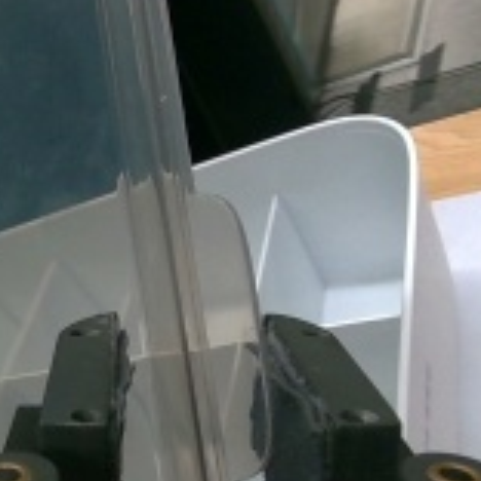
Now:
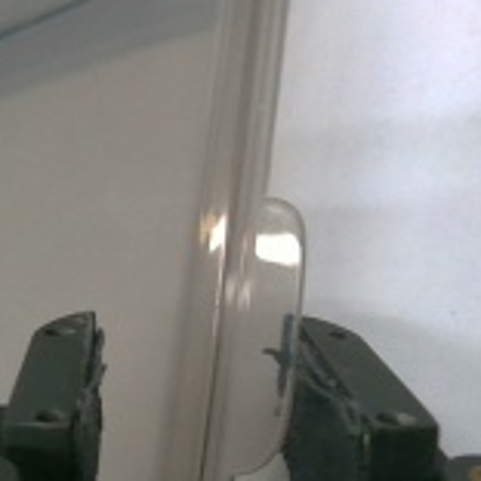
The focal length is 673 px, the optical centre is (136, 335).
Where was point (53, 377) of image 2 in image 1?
on the gripper
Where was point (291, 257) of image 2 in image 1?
moved
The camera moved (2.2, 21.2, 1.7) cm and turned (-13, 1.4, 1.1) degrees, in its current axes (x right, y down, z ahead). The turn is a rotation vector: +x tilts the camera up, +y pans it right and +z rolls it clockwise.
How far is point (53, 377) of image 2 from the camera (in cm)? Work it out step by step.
Same point in image 1: it moves with the camera, so can't triangulate
Depth by eye ~ 8.4 cm
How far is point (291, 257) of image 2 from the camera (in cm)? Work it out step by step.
Same point in image 1: it moved, so can't triangulate
Depth by eye ~ 11.4 cm
